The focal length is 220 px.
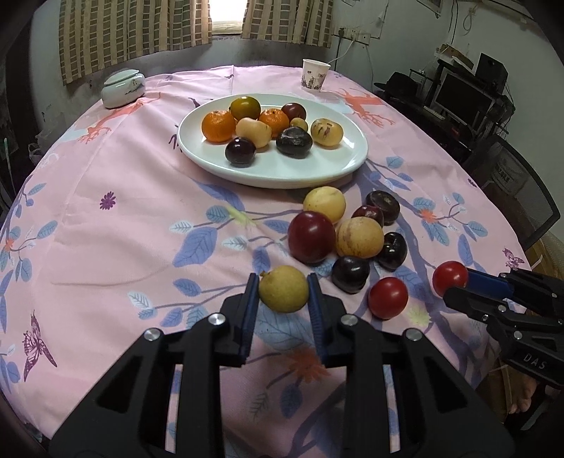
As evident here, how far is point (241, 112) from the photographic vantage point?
0.842ft

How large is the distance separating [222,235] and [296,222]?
66mm

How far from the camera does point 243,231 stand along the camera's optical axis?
0.604ft

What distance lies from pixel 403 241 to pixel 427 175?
20.0 centimetres

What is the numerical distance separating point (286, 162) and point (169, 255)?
168 millimetres

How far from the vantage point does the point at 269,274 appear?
0.115 meters

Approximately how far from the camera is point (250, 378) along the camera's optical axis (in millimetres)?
107

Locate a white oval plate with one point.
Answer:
(282,172)

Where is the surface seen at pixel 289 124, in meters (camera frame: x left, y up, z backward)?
(-0.011, 0.143, -0.290)

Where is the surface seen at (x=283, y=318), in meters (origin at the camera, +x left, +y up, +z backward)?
(-0.001, -0.066, -0.142)

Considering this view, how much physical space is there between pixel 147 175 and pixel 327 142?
0.239 m

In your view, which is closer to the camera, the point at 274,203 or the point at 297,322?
the point at 297,322

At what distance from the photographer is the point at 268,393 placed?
0.326ft

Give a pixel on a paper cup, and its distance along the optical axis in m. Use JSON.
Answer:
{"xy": [313, 75], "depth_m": 0.447}

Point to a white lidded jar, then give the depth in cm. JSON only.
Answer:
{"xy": [123, 88], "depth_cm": 36.1}

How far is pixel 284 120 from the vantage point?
274 mm

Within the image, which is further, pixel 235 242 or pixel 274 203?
pixel 274 203

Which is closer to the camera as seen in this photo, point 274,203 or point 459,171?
point 274,203

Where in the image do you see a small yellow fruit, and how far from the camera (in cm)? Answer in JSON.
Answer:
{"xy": [283, 289], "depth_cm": 10.6}

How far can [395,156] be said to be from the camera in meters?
0.307

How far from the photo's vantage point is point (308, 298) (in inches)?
4.41
